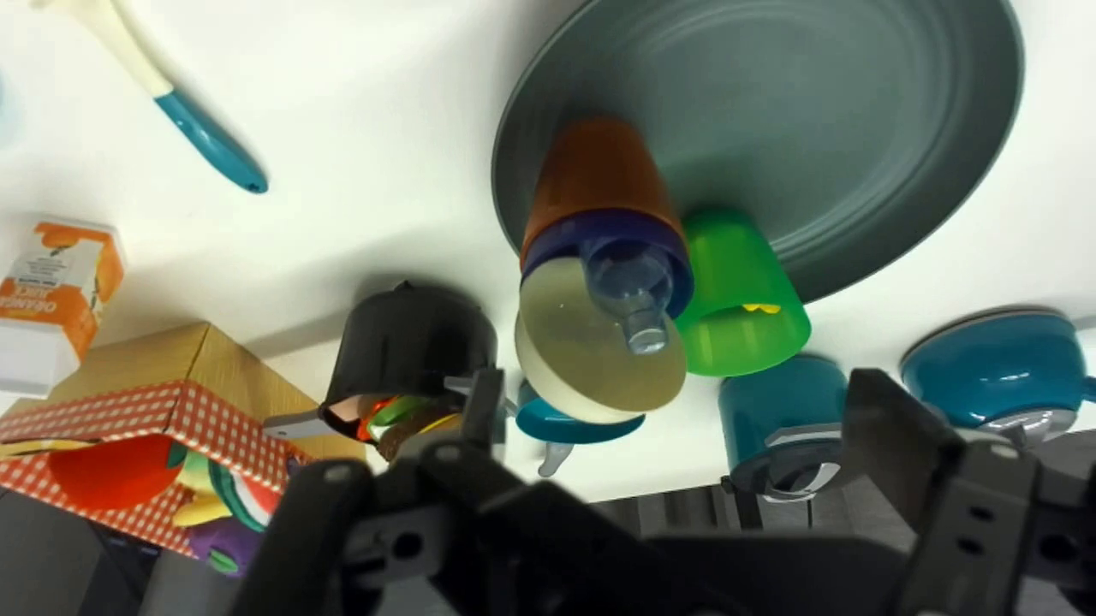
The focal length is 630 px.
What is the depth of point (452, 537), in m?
0.115
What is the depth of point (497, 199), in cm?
32.0
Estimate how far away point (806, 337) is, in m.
0.346
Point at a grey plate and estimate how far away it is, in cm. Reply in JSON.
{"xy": [813, 103], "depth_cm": 31.7}
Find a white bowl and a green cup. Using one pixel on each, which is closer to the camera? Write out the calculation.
White bowl: pixel (565, 351), depth ≈ 25.0 cm
Green cup: pixel (741, 274), depth ≈ 33.8 cm
Depths: 25.0 < 33.8
Answer: white bowl
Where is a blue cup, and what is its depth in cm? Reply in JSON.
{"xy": [576, 237], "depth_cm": 25.6}
